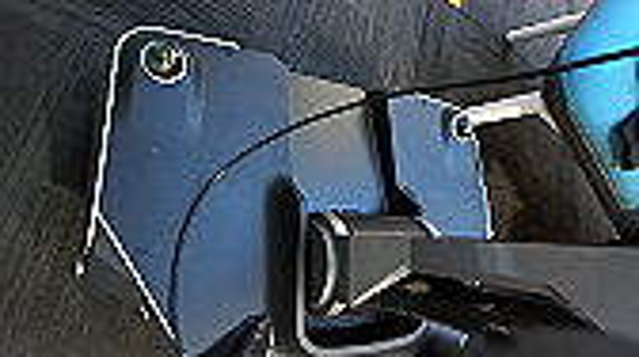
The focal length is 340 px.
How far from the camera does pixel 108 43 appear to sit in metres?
0.63

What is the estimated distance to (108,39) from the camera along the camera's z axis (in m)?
0.63

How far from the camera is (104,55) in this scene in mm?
625
